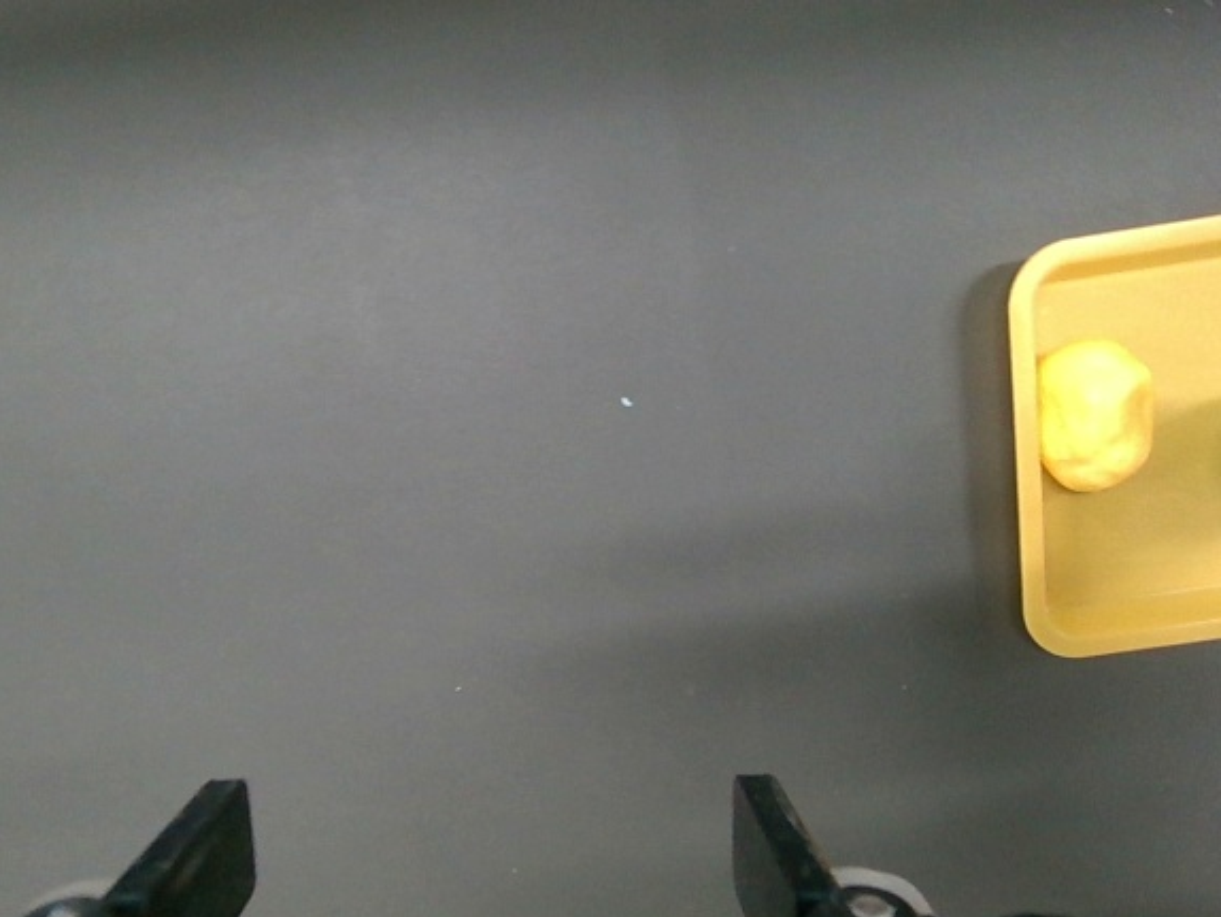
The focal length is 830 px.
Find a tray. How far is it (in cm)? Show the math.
Position in the image: (1124, 558)
Opposite edges: (1114, 232), (1114, 652)
Size in pixels = 652 - 232 = 420 px
Physical size ≈ 26.2 cm
Depth = focal length * physical size / size in pixels = 830 * 26.2 / 420 = 51.8 cm
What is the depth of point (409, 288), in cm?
52.4
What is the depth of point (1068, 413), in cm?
49.6
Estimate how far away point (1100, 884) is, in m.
0.59
